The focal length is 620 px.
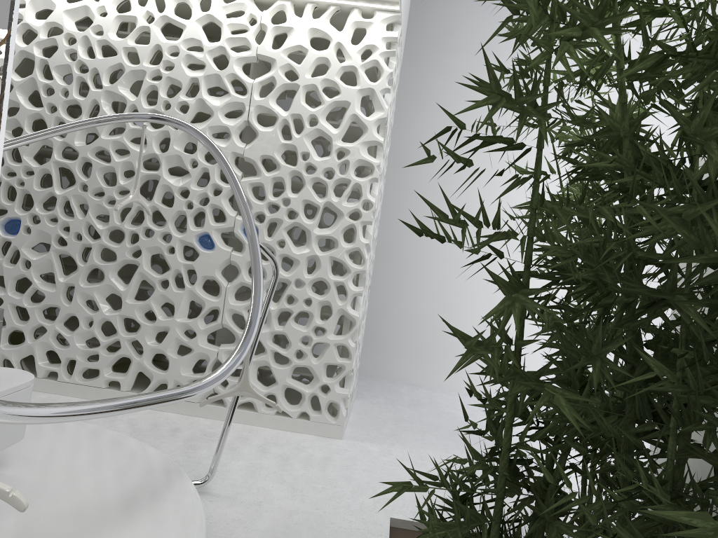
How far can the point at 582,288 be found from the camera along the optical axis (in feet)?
5.31

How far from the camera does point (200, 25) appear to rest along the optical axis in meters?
4.57

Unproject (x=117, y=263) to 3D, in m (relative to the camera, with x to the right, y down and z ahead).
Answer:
(-1.80, -0.04, 4.63)

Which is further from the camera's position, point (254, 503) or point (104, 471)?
point (254, 503)

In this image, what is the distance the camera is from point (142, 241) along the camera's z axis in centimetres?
461

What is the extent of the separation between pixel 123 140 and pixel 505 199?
390 cm

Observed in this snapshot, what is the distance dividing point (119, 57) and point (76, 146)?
735 mm

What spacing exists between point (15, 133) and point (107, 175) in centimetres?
174

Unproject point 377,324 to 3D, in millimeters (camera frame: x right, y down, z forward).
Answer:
(203, 608, 6786)

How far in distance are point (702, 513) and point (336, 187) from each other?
393 cm

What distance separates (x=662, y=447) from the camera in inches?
71.4

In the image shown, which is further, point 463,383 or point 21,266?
point 463,383

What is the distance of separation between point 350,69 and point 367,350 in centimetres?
329

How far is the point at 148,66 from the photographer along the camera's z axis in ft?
15.0

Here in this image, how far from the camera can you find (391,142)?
6.71m

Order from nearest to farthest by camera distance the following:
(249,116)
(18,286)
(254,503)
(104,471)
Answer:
(104,471), (254,503), (249,116), (18,286)

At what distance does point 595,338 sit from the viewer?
4.89 feet

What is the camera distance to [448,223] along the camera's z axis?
154 cm

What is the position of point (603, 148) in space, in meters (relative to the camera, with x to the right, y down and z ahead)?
(0.76, -0.38, 1.94)

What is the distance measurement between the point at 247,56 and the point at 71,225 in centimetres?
181

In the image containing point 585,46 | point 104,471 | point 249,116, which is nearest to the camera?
point 585,46

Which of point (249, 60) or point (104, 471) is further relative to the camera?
point (249, 60)

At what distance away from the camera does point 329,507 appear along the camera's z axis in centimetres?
337
